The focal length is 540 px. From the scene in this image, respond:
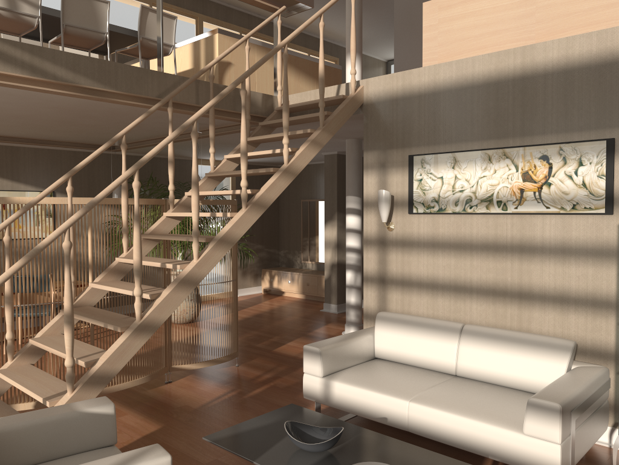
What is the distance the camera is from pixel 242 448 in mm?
2803

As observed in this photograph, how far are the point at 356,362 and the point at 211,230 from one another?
388cm

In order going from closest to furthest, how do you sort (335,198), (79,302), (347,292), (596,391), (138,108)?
(596,391) < (79,302) < (138,108) < (347,292) < (335,198)

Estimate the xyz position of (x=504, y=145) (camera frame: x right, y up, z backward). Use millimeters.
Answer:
(1429, 640, -3929)

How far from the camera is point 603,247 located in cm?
350

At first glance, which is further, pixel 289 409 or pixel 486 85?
pixel 486 85

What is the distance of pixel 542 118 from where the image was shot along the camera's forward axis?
374cm

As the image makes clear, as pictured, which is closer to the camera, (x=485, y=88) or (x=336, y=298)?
(x=485, y=88)

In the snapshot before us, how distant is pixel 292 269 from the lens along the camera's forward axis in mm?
9863

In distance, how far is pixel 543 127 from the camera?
3.74 m

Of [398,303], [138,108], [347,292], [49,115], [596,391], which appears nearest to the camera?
[596,391]

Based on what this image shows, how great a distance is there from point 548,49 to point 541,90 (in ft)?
0.90

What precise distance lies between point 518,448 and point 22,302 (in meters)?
5.65

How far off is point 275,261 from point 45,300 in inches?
182

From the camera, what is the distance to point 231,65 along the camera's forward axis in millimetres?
6311

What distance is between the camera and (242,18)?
9566 mm

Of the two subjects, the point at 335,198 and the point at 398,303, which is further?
the point at 335,198

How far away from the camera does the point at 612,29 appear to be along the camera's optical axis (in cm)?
343

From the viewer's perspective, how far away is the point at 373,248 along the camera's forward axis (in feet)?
15.6

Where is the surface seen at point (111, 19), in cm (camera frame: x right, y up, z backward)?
(-286, 307, -773)

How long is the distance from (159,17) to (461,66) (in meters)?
2.51

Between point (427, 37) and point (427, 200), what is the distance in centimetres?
140

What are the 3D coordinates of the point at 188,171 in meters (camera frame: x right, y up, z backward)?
(-1.98, 1.00, -8.82)
